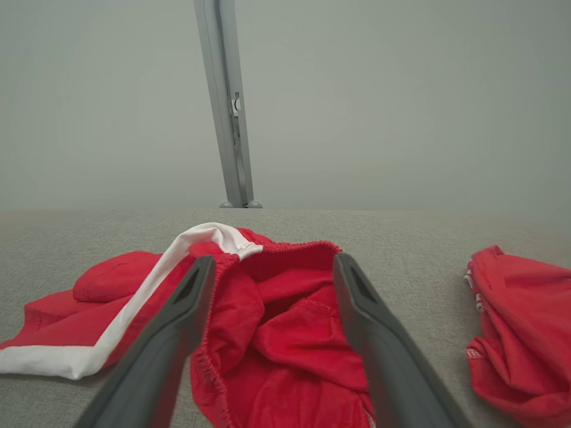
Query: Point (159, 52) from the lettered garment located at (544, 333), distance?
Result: around 76.9 centimetres
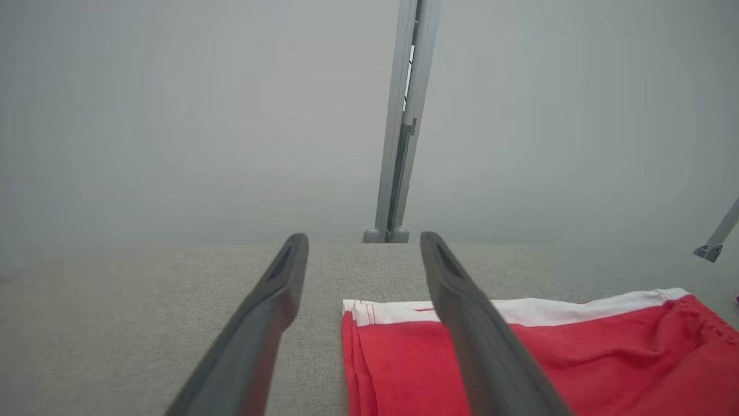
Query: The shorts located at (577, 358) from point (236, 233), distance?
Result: around 67.3 centimetres
